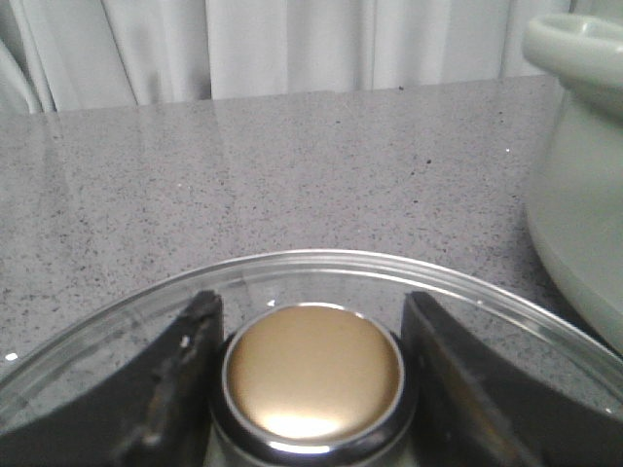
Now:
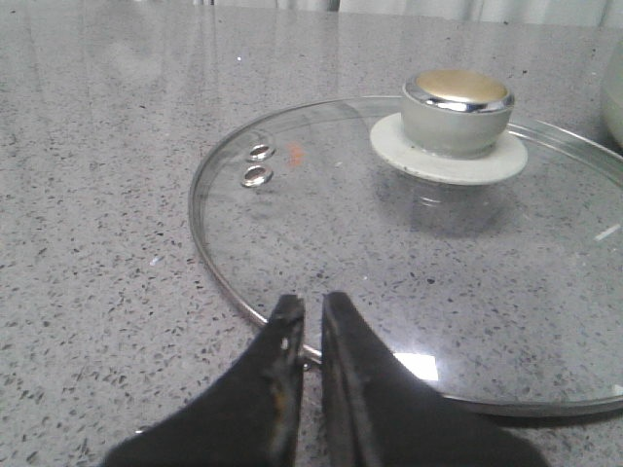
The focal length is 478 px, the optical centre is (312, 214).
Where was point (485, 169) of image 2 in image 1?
out of view
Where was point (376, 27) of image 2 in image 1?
[254, 117]
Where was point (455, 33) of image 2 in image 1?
[346, 112]
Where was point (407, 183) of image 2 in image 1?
hidden
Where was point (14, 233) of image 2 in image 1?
out of view
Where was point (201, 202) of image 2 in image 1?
out of view
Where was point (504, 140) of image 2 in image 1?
hidden
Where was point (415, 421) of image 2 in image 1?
on the gripper
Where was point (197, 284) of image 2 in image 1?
out of view
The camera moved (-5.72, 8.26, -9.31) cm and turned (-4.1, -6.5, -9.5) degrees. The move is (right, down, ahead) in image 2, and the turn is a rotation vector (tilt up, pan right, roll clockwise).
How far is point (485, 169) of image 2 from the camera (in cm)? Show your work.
Match in image 1: out of view, so can't triangulate
Estimated depth ≈ 20.9 cm
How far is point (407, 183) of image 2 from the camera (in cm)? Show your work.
Match in image 1: hidden, so can't triangulate
Estimated depth ≈ 26.4 cm
